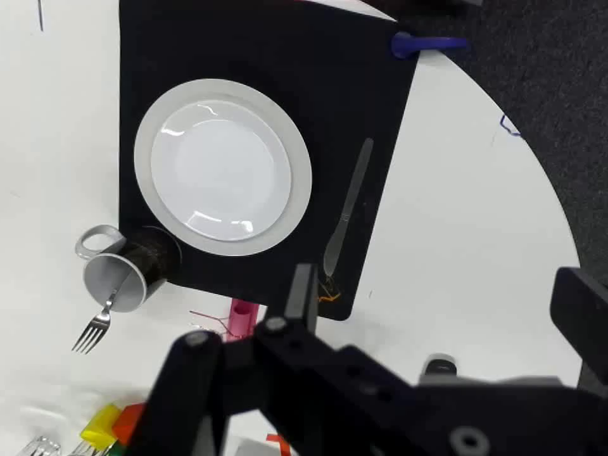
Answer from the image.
In the real world, how wide is the larger round white plate in meters? Roughly is fine. Answer in JSON. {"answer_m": 0.24}
What's the distance from my viewpoint to the knife in meters? Roughly is fine. Answer in JSON. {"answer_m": 0.64}
How far is the knife at [336, 241] away from the larger round white plate at [223, 170] in meters? Roughly is fine. Answer in JSON. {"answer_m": 0.19}
What's the z-distance of the larger round white plate from the camera in meters? Roughly is fine. Answer in JSON. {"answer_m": 0.60}
